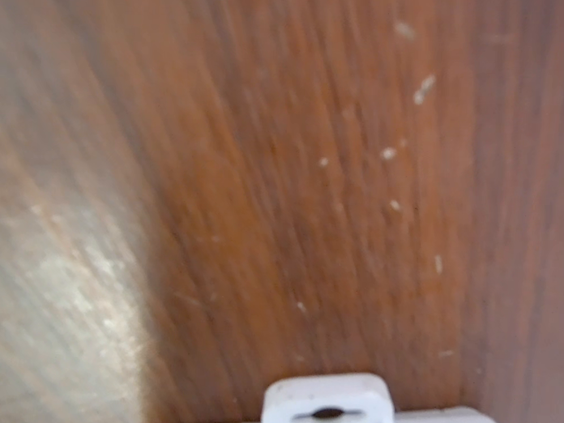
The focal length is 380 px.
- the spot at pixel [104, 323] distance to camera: 68 millimeters.
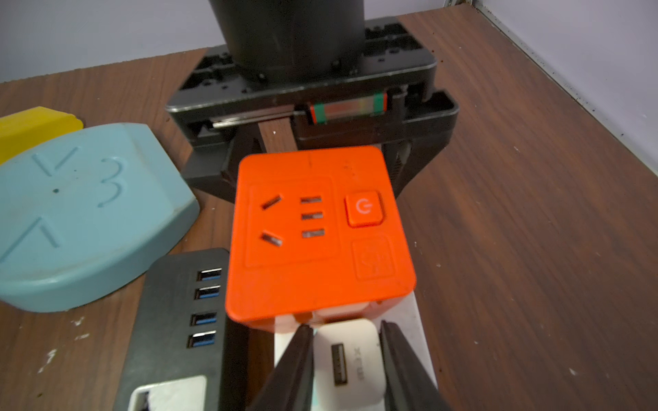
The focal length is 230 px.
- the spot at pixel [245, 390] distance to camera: 132 millimeters.
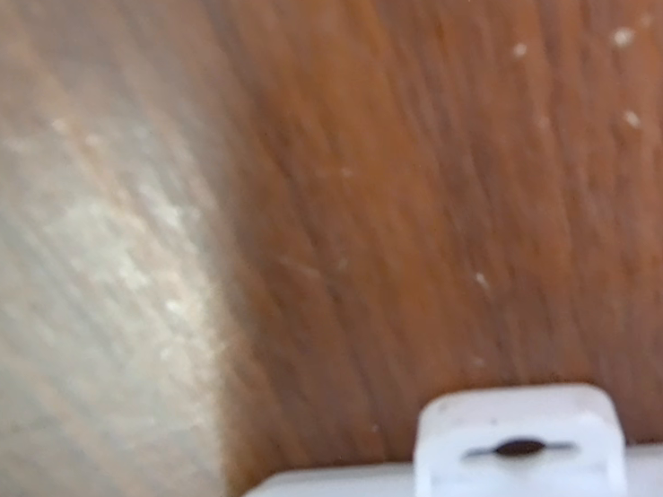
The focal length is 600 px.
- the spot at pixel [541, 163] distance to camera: 55 millimeters.
